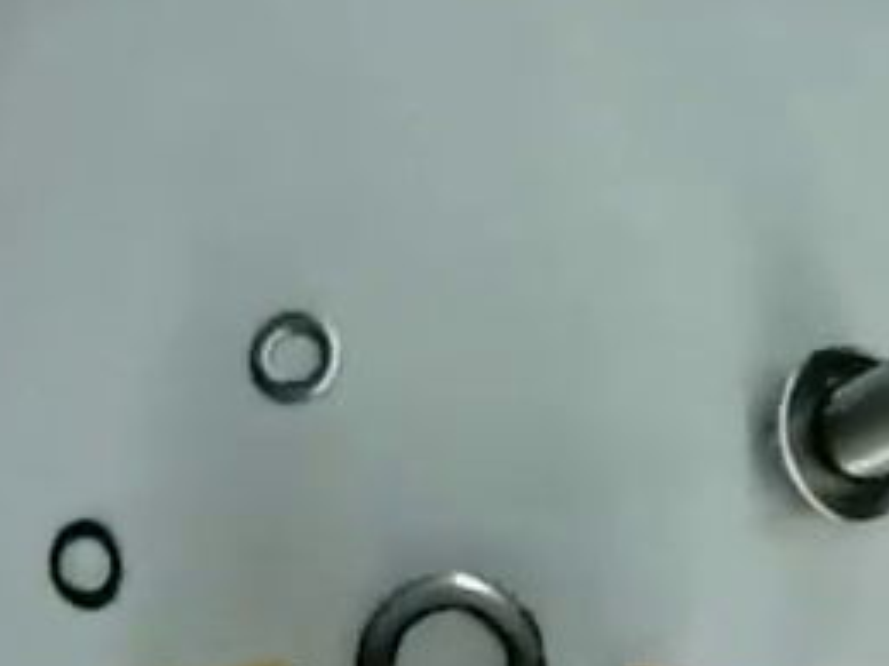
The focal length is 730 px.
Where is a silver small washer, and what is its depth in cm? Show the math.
Position in the image: (290, 331)
Edges: (293, 310), (293, 403)
Span in the image = 403 - 310 = 93 px
True span ≈ 2.0 cm
Distance from the camera = focal length · true span / span in the image = 730 · 2.0 / 93 = 15.7 cm
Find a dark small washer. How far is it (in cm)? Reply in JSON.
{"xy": [84, 530], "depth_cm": 13.7}
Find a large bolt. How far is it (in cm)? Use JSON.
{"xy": [863, 420], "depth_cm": 11.1}
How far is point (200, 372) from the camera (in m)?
0.15
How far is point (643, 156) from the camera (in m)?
0.16
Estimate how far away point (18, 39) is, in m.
0.18
